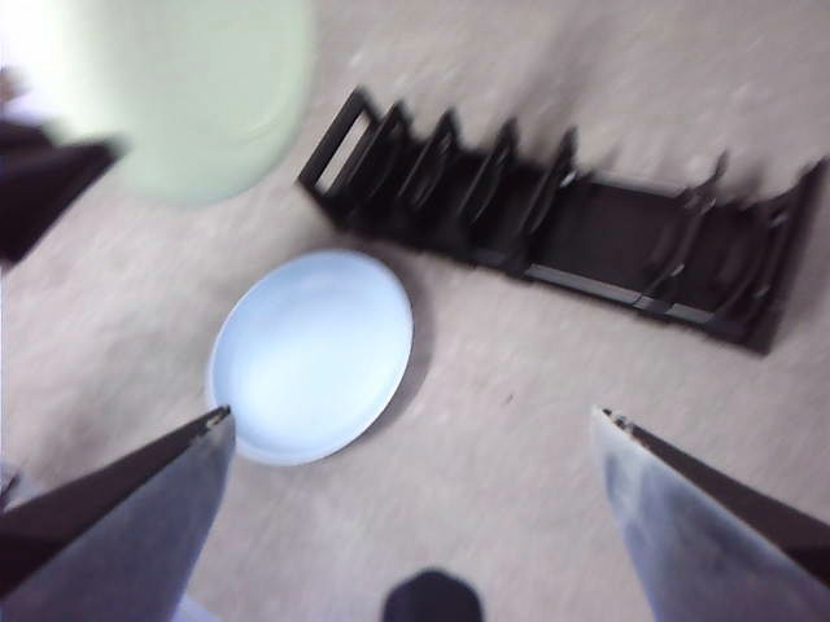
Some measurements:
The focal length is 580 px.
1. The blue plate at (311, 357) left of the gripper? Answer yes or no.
Yes
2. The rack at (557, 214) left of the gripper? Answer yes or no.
No
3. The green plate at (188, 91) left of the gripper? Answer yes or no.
Yes
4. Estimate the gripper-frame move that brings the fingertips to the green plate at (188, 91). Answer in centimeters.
It's 13.0 centimeters to the left, 6.7 centimeters up and 23.1 centimeters forward.
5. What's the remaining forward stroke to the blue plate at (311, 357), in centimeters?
Looks like 36.9 centimeters.
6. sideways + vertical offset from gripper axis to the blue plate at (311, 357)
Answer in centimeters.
To center the blue plate at (311, 357) on the tool axis, the gripper moves 10.3 centimeters to the left and 16.3 centimeters down.
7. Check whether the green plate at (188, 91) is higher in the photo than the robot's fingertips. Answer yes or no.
Yes.
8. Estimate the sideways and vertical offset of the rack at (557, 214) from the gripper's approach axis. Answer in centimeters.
To center the rack at (557, 214) on the tool axis, the gripper moves 11.5 centimeters to the right and 3.4 centimeters down.
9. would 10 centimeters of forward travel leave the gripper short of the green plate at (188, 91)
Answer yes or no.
Yes
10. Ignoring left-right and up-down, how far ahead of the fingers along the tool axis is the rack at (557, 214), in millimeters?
Roughly 388 millimeters.
